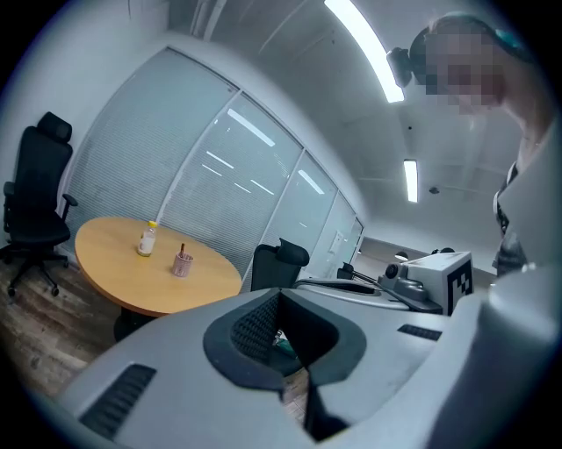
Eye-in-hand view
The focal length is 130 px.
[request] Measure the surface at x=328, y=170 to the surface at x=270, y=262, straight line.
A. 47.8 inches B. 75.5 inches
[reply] B.
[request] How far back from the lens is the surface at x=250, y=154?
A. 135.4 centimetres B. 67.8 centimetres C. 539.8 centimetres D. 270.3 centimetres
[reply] A.
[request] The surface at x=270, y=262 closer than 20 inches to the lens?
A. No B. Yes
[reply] A.
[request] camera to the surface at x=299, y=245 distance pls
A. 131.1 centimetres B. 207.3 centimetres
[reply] B.
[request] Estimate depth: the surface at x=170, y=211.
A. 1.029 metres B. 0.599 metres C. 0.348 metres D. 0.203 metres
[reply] A.
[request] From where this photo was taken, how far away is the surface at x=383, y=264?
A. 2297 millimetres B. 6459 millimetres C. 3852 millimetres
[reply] C.
